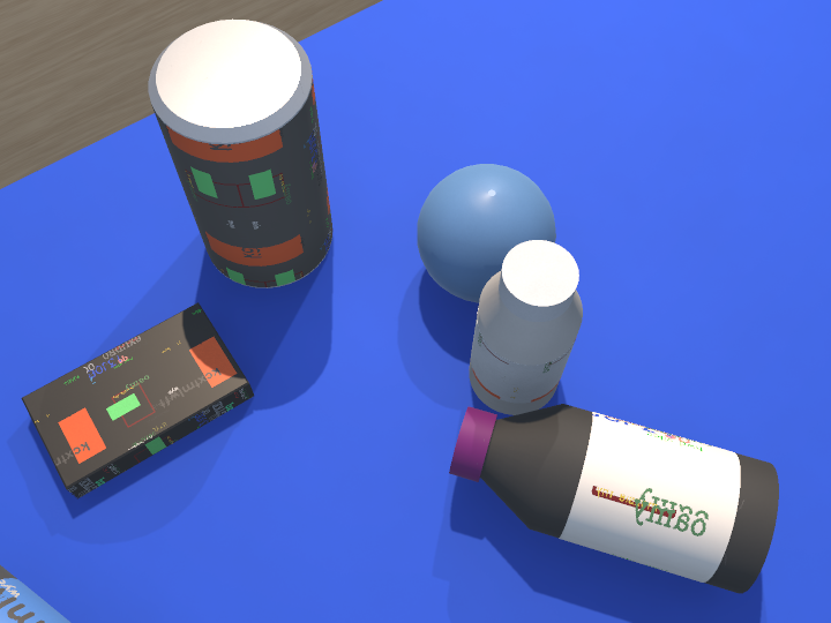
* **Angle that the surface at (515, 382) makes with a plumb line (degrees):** 0°
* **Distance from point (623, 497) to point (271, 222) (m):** 0.191 m
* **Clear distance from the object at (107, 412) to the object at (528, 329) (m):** 0.103 m
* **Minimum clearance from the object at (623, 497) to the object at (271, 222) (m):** 0.113 m
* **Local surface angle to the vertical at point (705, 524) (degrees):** 61°
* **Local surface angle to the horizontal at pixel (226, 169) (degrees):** 90°
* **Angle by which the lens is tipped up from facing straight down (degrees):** 28°
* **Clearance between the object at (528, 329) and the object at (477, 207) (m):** 0.005 m
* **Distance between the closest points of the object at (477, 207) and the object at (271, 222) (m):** 0.045 m
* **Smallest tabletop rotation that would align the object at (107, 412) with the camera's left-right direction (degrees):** 34°
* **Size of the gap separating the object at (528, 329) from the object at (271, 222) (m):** 0.091 m
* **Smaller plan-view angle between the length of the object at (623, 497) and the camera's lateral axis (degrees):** 17°
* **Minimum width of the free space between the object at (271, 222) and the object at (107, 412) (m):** 0.023 m
